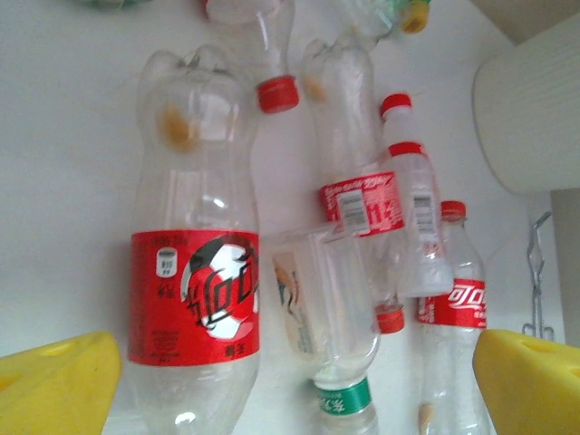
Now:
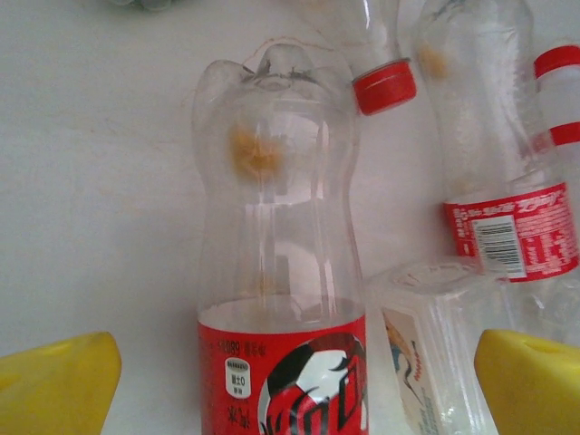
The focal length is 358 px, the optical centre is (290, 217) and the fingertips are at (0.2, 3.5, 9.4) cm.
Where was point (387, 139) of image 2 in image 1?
[280, 136]
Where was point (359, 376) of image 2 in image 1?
[253, 272]
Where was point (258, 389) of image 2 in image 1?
[182, 268]
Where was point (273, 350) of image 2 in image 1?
[194, 240]
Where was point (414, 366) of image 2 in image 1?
[294, 293]
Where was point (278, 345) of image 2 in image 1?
[199, 237]
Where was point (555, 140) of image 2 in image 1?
[391, 153]
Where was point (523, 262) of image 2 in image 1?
[368, 222]
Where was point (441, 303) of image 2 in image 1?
[313, 238]
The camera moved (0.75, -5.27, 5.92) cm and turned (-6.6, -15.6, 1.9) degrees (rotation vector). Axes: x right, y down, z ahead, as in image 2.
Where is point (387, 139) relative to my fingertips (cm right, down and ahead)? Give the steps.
In image 1: (280, 136)
Lens distortion: small
With the camera's turn undone = (280, 136) rotated by (6.6, 15.6, -1.9) degrees = (377, 87)
Shift in y = 87 - 139 = -52 px
Pixels from centre = 87 - 217 = -130 px
Depth = (focal length × move down - pixels from centre × move ahead) / shift = (358 × (-5.27) - (-130) × 5.92) / (-52) = (-1886.66 - (-769.6)) / (-52) = -1117.06 / (-52) = 21.5 cm
Right of the camera = (x - centre x) × depth / focal length = (387 - 290) × 21.5 / 358 = 5.8 cm
Down from the camera = (y - centre y) × depth / focal length = (139 - 217) × 21.5 / 358 = -4.7 cm
From the fingertips = (right, down, depth) - fingertips = (5.8, -4.7, 21.5) - (0.2, 3.5, 9.4) = (5.6, -8.2, 12.1) cm
Would the fingertips close on that exact spot? no
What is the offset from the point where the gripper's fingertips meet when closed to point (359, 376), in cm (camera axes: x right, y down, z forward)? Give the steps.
In image 1: (253, 272)
Lens distortion: small
With the camera's turn undone = (253, 272) rotated by (6.6, 15.6, -1.9) degrees = (352, 230)
Shift in y = 230 - 376 = -146 px
Pixels from centre = 230 - 217 = 13 px
Depth = (focal length × move down - pixels from centre × move ahead) / shift = (358 × (-5.27) - 13 × 5.92) / (-146) = (-1886.66 - 76.96) / (-146) = -1963.62 / (-146) = 13.4 cm
Right of the camera = (x - centre x) × depth / focal length = (359 - 290) × 13.4 / 358 = 2.6 cm
Down from the camera = (y - centre y) × depth / focal length = (376 - 217) × 13.4 / 358 = 6.0 cm
From the fingertips = (right, down, depth) - fingertips = (2.6, 6.0, 13.4) - (0.2, 3.5, 9.4) = (2.4, 2.5, 4.0) cm
Would the fingertips close on that exact spot? no
